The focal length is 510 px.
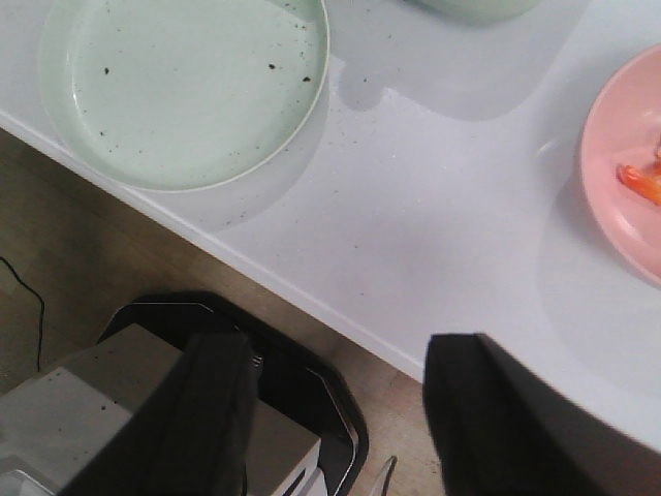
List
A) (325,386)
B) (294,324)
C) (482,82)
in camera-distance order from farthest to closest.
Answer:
(294,324), (325,386), (482,82)

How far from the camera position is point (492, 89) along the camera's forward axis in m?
0.323

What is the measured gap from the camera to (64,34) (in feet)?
1.122

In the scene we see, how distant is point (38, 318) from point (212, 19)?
1.053 meters

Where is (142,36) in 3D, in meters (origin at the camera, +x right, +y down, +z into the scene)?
(-0.124, -0.134, 0.344)

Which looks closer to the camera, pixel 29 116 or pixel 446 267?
pixel 446 267

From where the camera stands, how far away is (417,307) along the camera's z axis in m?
0.306

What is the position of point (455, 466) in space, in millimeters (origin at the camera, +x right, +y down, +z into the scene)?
(22, 40, 89)

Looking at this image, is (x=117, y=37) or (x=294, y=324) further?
(x=294, y=324)

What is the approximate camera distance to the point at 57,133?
31.8cm

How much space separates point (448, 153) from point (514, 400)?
0.250 metres

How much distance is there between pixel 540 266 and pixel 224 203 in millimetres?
197

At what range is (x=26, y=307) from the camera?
1.166m

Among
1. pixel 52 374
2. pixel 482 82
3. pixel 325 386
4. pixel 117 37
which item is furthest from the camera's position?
pixel 325 386

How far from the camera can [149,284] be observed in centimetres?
114.5

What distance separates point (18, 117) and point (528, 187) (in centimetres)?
33.9

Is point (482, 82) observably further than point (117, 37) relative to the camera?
No

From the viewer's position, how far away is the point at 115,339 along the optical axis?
84.1 centimetres

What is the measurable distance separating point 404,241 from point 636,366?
14.7 centimetres

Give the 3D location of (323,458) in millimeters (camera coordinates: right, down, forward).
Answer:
(-6, 386, 889)

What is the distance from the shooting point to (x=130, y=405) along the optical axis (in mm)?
699

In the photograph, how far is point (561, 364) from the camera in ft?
0.965

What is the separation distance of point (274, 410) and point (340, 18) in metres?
0.711
